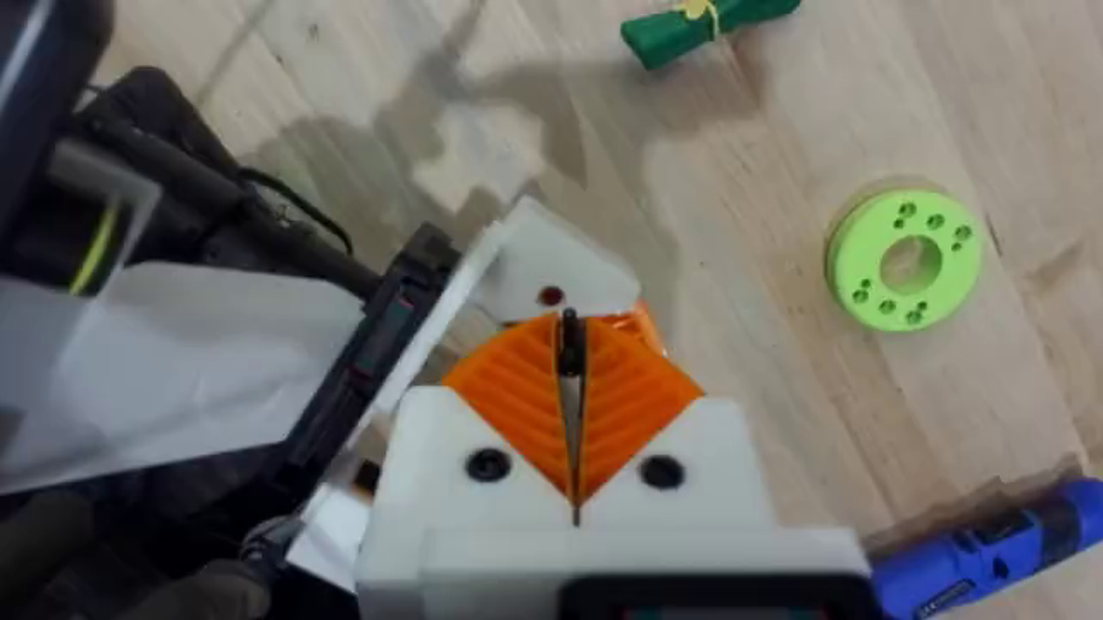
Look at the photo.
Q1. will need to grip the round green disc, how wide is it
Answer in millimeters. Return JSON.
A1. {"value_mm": 90}

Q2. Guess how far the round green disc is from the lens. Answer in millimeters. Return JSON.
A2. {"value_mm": 396}

